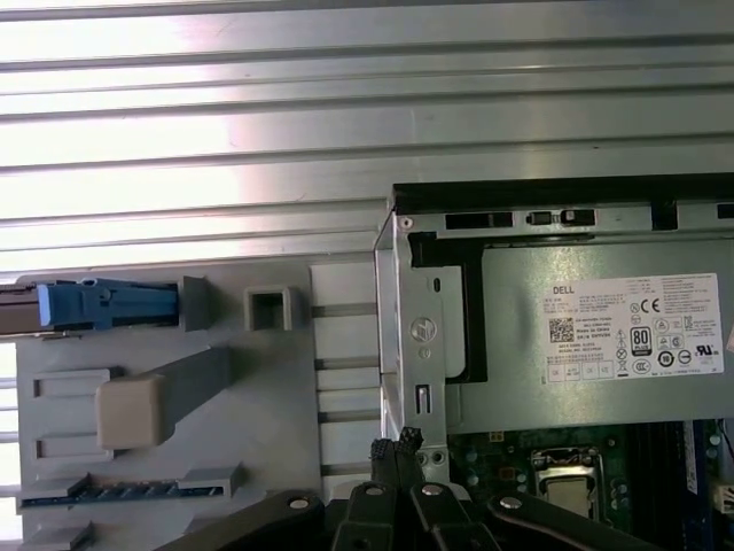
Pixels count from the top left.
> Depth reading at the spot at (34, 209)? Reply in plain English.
I'd say 13.4 inches.
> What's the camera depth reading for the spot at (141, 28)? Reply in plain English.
Estimated at 13.6 inches.
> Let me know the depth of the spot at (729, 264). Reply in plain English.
The depth is 7.5 inches.
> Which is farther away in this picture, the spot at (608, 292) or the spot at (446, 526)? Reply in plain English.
The spot at (608, 292) is further away.
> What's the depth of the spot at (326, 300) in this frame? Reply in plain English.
13.5 inches.
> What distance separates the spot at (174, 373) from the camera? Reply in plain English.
I'd say 9.1 inches.
